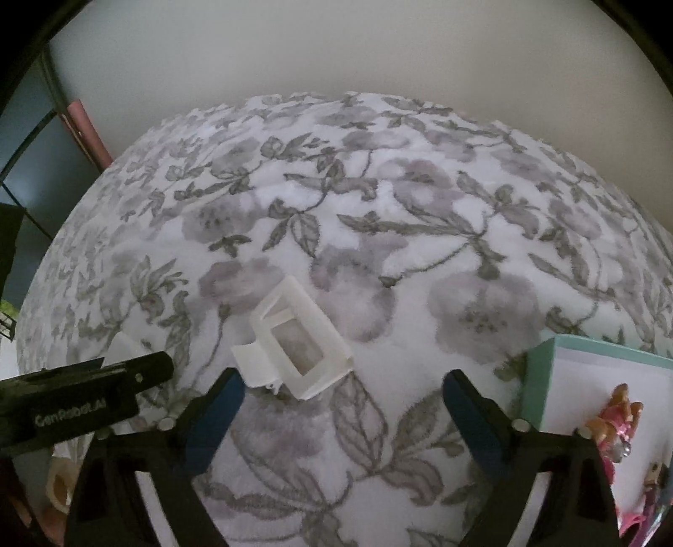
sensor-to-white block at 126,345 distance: 151 millimeters
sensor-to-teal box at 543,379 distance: 89 millimeters
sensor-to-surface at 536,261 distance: 141 millimeters
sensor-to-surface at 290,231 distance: 175 millimeters
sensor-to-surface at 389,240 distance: 159 millimeters
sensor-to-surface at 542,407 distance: 81 millimeters
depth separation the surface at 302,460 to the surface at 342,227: 59 millimeters
